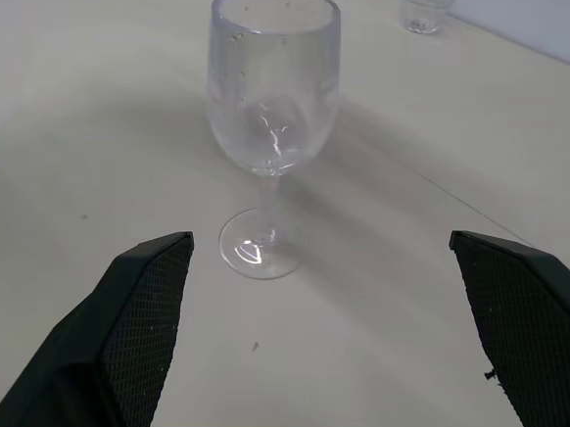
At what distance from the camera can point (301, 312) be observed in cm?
26.6

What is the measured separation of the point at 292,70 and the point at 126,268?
12.8cm

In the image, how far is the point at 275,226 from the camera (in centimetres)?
31.2

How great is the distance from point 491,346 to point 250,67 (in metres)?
0.141

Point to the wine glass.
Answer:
[271, 118]

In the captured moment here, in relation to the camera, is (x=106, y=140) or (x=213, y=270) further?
(x=106, y=140)

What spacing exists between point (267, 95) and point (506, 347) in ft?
0.459

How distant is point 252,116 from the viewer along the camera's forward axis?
0.613 feet

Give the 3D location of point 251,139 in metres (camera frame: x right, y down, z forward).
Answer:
(-0.017, -0.038, 0.196)

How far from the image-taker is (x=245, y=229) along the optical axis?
1.007 feet

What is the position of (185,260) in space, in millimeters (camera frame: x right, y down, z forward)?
(-25, 12, 97)

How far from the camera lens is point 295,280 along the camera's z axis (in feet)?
0.925

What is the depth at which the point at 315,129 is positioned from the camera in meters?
0.200

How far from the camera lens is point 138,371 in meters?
0.068

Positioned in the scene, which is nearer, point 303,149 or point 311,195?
point 303,149

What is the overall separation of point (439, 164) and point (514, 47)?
13.87 inches

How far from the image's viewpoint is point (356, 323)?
26.4cm

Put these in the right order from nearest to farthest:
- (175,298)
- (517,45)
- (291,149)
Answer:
(175,298)
(291,149)
(517,45)
